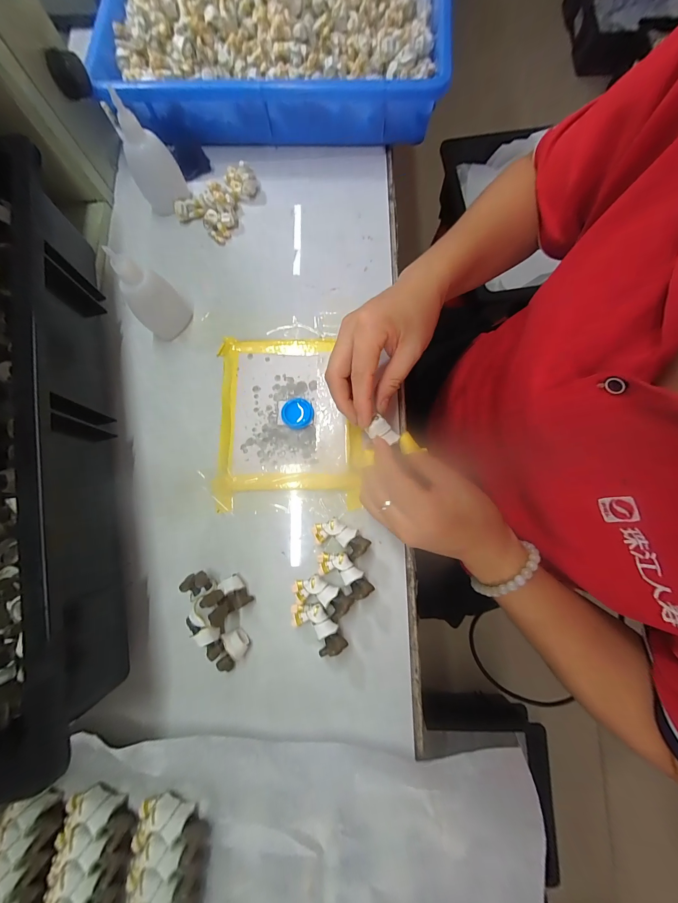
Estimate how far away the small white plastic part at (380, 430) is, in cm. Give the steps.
Edge pixels: (374, 417), (397, 443)
Actual size: about 2.8 cm
Size in the image = sqrt((397 - 374)^2 + (443 - 417)^2) = 35 px
Focal length: about 330 px
Distance = focal length * actual size / size in the image = 330 * 2.8 / 35 = 26.4 cm
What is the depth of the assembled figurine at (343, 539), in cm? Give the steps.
Edge pixels: (314, 525), (366, 551)
Actual size: about 5.0 cm
Size in the image = sqrt((366 - 314)^2 + (551 - 525)^2) = 58 px
Distance = focal length * actual size / size in the image = 330 * 5.0 / 58 = 28.4 cm
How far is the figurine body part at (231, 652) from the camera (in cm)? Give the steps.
Edge pixels: (210, 661), (245, 631)
Actual size: about 3.7 cm
Size in the image = sqrt((245 - 210)^2 + (661 - 631)^2) = 46 px
Distance = focal length * actual size / size in the image = 330 * 3.7 / 46 = 26.5 cm
